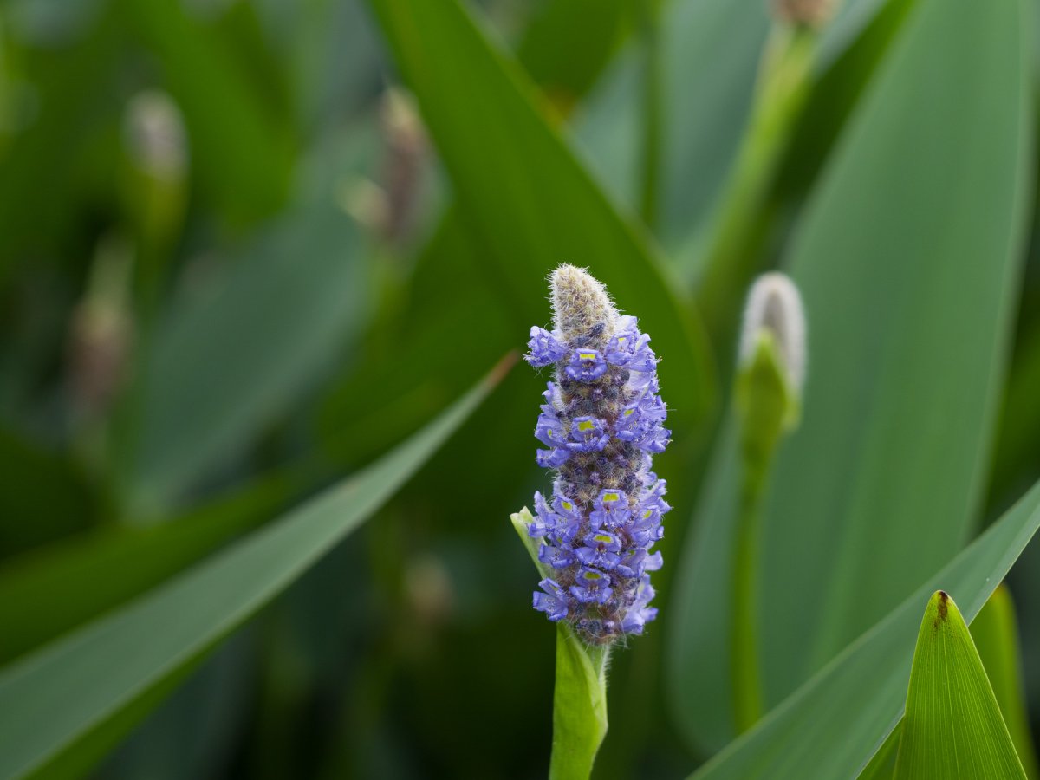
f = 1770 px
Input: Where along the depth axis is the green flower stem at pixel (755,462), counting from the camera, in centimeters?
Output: 43.7 cm
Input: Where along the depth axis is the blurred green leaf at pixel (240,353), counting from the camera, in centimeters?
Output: 71.8 cm
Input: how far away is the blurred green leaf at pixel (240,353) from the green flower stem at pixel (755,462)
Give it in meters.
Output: 0.331 m
